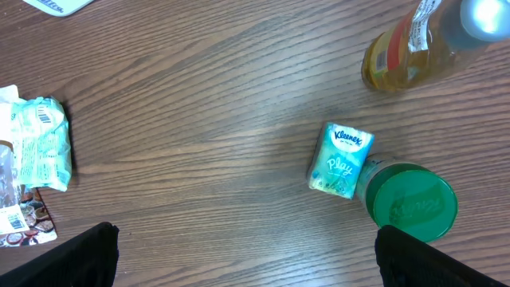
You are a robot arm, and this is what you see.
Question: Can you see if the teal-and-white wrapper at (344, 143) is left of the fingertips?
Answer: no

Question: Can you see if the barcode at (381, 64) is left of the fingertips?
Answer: no

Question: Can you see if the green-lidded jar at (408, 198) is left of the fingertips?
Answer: no

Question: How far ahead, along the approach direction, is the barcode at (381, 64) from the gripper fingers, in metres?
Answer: 0.163 m

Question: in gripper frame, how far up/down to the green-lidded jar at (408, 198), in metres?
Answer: down by 0.060 m

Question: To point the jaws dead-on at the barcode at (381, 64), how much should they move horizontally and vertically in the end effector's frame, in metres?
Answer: right by 0.112 m / up by 0.040 m

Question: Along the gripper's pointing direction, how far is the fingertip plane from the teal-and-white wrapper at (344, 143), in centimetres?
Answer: 17.0 cm

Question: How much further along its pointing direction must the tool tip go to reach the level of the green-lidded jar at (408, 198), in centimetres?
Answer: 10.5 cm

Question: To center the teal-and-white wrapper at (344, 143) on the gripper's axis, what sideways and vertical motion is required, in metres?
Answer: right by 0.093 m / down by 0.040 m

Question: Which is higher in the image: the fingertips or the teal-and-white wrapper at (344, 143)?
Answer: the teal-and-white wrapper at (344, 143)

